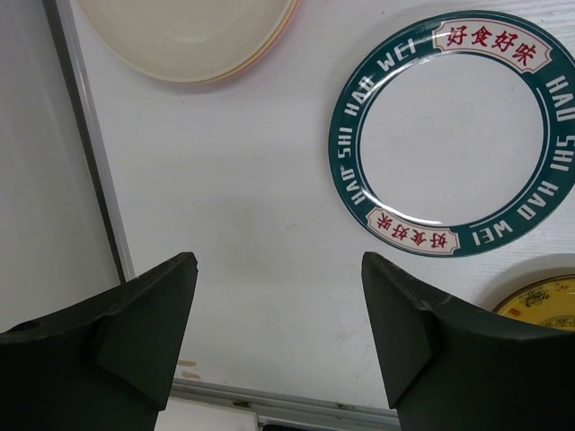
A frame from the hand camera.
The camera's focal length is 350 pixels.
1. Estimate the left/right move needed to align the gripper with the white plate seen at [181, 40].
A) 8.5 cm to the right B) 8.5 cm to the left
B
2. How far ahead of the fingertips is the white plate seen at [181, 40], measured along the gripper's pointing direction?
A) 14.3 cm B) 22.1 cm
B
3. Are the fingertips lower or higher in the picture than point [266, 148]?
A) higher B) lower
B
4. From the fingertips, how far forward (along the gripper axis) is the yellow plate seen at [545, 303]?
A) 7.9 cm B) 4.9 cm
B
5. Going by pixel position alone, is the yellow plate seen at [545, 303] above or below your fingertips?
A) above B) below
B
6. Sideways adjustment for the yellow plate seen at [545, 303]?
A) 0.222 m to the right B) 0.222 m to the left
A
